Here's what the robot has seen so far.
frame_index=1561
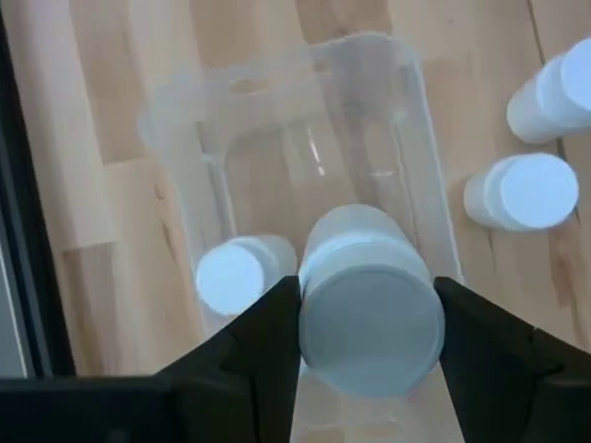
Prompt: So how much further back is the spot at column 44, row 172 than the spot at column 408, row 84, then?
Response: 0.051 meters.

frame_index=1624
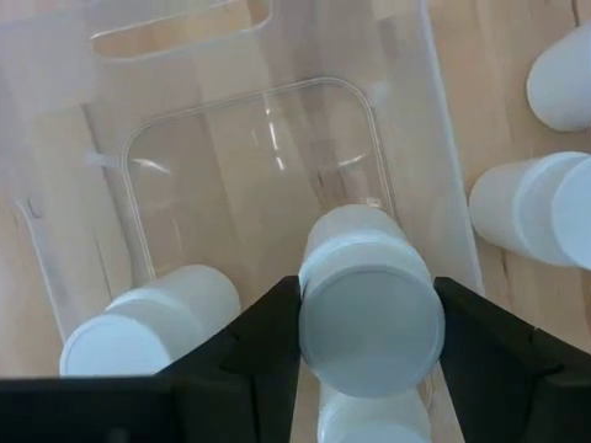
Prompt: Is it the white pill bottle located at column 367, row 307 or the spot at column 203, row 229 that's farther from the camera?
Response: The spot at column 203, row 229.

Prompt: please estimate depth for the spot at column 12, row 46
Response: 0.197 meters.

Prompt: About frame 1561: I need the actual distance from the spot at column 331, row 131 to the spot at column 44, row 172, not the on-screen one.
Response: 0.212 meters.

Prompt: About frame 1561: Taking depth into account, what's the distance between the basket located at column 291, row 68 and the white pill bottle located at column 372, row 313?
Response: 0.219 meters.

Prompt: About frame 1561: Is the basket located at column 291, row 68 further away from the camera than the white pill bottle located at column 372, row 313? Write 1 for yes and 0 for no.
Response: 1

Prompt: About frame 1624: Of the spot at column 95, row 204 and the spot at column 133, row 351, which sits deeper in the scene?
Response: The spot at column 95, row 204.

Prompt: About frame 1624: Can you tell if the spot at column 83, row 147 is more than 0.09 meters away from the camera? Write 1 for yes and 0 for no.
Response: 1

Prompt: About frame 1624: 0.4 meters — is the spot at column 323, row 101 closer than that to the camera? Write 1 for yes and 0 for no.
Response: 1

